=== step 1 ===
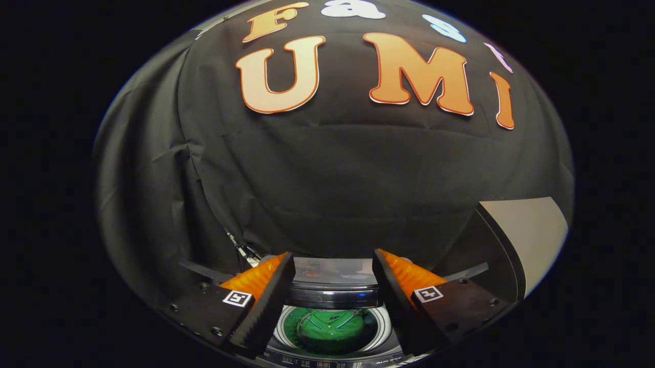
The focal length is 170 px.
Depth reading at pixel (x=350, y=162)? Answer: 18.9 inches
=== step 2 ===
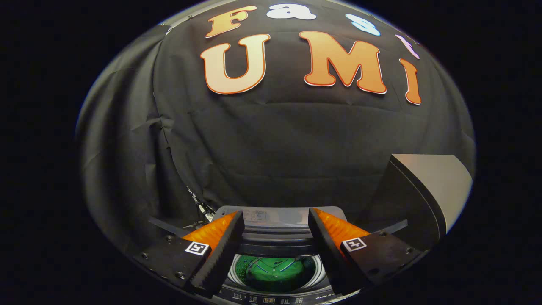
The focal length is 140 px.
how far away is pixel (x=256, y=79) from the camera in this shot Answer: 16.0 inches
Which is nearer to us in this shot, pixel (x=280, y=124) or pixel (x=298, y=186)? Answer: pixel (x=280, y=124)
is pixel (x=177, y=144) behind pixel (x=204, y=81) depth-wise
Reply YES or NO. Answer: YES
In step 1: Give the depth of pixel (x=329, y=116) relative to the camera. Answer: 16.1 inches
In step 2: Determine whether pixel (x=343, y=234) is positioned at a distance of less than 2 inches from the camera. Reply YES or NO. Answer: NO
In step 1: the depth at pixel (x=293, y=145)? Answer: 18.5 inches
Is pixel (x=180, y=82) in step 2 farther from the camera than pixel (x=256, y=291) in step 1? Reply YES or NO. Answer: YES
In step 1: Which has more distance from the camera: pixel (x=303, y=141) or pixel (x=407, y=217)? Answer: pixel (x=407, y=217)
